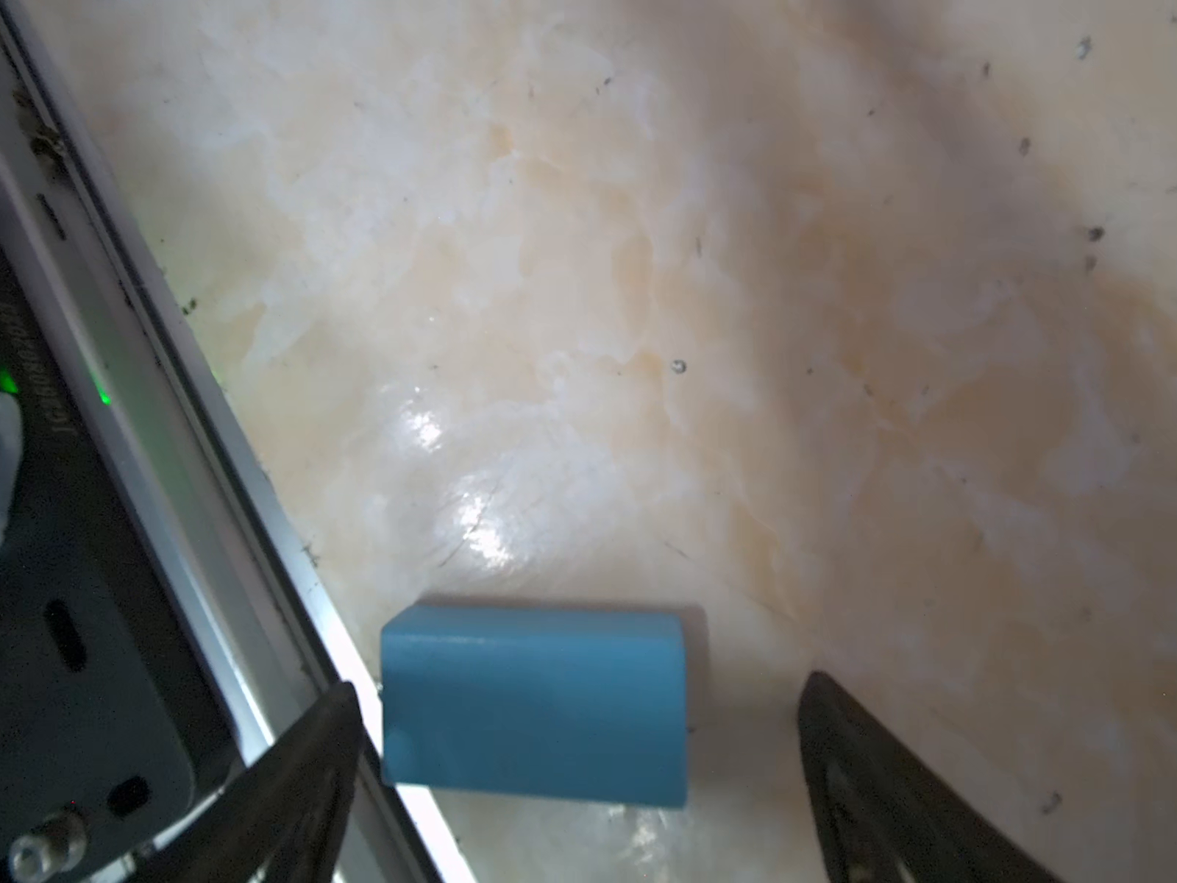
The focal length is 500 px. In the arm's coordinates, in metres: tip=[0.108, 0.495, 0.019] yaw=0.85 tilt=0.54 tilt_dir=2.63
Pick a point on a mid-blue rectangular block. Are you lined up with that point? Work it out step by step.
Mid-blue rectangular block: pixel (534, 703)
Where the gripper would land: (571, 716)
Error right in the image ≈ -0.006 m
Error up in the image ≈ 0.004 m
Image right, in the arm's axes = (cos(yaw), sin(yaw)) = (cos(0.85), sin(0.85)) = (0.660, 0.751)
Image up, in the arm's axes = (-sin(yaw), cos(yaw)) = (-0.751, 0.660)
Move = error right × image right + error up × image up = -0.006 × (0.660, 0.751) + 0.004 × (-0.751, 0.660) = (-0.007, -0.002) m
New position = tip + move = (0.108, 0.495) + (-0.007, -0.002) = (0.101, 0.493) m
Distance to move = √((-0.007)² + (-0.002)²) = 0.007 m
Lined up (within 0.02 m)? 0.007 < 0.02, so yes
